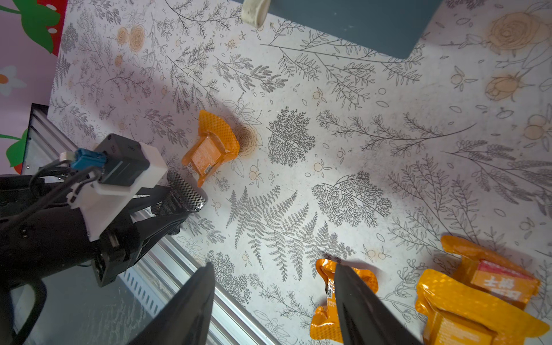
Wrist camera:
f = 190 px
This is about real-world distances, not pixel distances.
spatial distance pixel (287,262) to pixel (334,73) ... 8.0 inches
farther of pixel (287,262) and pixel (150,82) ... pixel (150,82)
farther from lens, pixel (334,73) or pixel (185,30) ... pixel (185,30)
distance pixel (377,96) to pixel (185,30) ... 10.8 inches
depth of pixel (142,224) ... 8.2 inches
